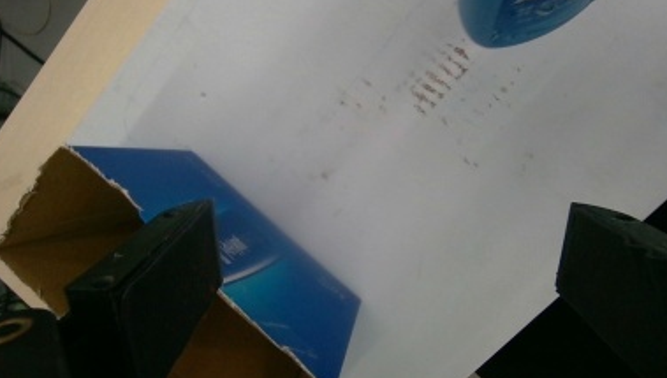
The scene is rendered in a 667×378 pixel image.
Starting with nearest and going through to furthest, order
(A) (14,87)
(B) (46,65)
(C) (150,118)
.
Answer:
(C) (150,118)
(B) (46,65)
(A) (14,87)

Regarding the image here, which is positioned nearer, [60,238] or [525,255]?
[60,238]

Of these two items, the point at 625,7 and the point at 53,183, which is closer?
the point at 53,183

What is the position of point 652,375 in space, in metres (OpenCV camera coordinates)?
(0.058, 0.034, 0.067)

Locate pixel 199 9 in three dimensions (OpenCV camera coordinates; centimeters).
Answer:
(-13.9, -18.8, 40.4)

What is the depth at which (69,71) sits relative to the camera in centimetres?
45.5

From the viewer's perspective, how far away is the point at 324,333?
0.301 metres

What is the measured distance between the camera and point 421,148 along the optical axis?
0.381 meters

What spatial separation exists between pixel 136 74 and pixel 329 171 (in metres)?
0.238

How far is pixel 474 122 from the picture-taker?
0.370 m

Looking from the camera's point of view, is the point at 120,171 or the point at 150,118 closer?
the point at 120,171

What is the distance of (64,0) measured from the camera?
3.941 ft

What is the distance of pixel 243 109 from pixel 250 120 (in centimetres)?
1.3

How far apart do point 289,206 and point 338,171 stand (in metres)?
0.065

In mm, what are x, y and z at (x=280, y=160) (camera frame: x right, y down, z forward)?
(-55, -30, 406)

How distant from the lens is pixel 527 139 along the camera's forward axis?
363mm

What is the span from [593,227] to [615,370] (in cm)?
45.4

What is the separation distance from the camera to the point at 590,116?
0.352 metres

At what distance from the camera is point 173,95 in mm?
419

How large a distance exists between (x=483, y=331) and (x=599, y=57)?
0.291 metres

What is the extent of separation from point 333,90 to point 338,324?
0.225 m

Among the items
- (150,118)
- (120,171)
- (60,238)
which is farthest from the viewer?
(150,118)

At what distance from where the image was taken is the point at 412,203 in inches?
15.28
